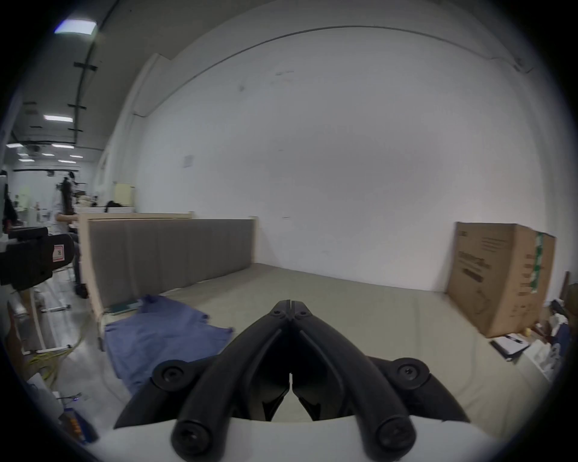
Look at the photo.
Camera distance of the point at column 379, row 155 (meters)? A rough figure will do. About 1.01 m from the camera.
What is the distance between the camera and the point at column 153, row 237 (meters)? A rough figure will do. Maybe 0.61 m.
The point at column 209, row 96: more than 1 m from the lens or not? Yes or no? yes
Please tell me the depth of the point at column 213, row 268 as seen from the camera. Report lengths in meters. A rough figure will do. Approximately 0.98 m.
How far does the point at column 332, row 207 lie from the point of view of this shot (meters)? A rough figure will do. Roughly 1.17 m from the viewpoint.
need distance the point at column 213, row 268 to the point at column 430, row 271
Report lengths in meters. A rough figure will do. Around 1.44 m.
How long would a straight line from the point at column 170, row 200 to the point at column 153, row 237 be (meters)? A rough figure will do. About 1.81 m apart.
